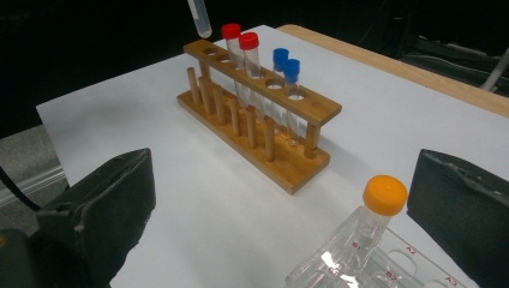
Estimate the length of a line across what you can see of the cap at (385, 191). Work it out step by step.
Physical span ≈ 2.2 cm
Edge pixels: (379, 214), (391, 176)
Span in the image = √((391 - 379)² + (214 - 176)²) = 40 px
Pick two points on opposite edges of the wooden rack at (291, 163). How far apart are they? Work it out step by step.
Physical span ≈ 20.7 cm
Edge pixels: (191, 87), (329, 156)
Span in the image = √((329 - 191)² + (156 - 87)²) = 154 px
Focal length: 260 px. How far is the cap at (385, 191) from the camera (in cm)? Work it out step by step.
Depth = focal length × physical span / span in the image = 260 × 2.2 / 40 = 14.3 cm
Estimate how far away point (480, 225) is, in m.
0.063
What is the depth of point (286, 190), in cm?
28.4
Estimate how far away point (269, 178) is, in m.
0.302
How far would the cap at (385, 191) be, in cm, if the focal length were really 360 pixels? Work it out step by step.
Depth = focal length × physical span / span in the image = 360 × 2.2 / 40 = 19.8 cm
